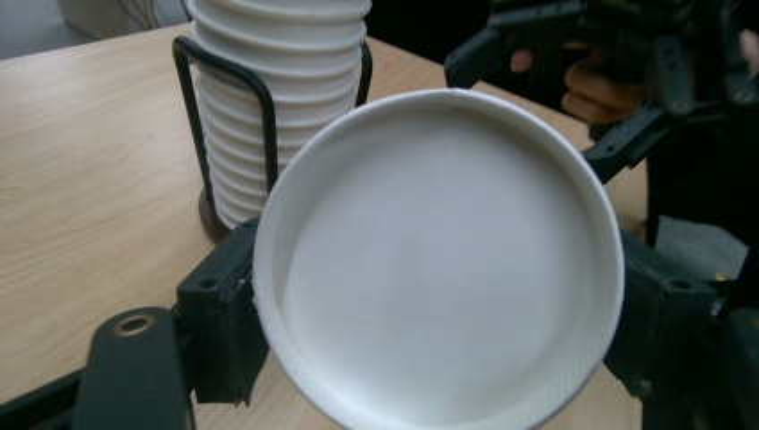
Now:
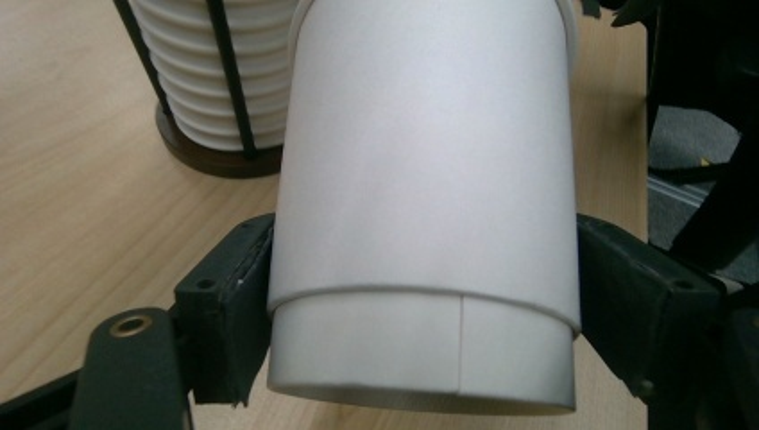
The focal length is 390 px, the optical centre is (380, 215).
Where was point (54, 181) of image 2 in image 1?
[103, 250]
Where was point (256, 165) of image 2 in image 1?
hidden
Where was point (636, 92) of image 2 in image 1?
[636, 215]
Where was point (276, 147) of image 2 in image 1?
hidden
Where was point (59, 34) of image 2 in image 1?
[131, 122]
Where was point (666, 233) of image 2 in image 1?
hidden
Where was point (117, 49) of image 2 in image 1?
[175, 137]
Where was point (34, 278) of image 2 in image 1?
[69, 339]
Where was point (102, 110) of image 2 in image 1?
[154, 189]
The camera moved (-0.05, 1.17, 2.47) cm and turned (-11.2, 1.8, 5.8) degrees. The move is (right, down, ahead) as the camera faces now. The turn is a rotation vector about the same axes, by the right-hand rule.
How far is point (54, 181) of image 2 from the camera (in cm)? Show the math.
Match in image 1: (103, 250)
Lens distortion: small
Corrected for the turn = (103, 250) rotated by (11.2, -1.8, -5.8) degrees = (87, 203)
Shift in x = 87 - 54 = 33 px
Pixels from centre = 87 - 380 = -293 px
Depth = (focal length * move right - pixels from centre * move ahead) / shift = (390 * (-0.05) - (-293) * 2.47) / 33 = (-19.5 - (-723.71)) / 33 = 704.21 / 33 = 21.3 cm
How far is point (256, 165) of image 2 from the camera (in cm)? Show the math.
Match in image 1: hidden, so can't triangulate
Depth: about 22.5 cm
